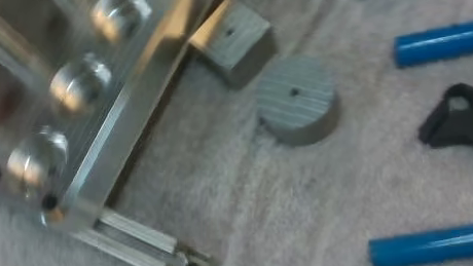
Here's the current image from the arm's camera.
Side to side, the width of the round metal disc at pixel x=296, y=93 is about 4.8cm.
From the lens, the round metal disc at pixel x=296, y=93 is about 37.8cm away.
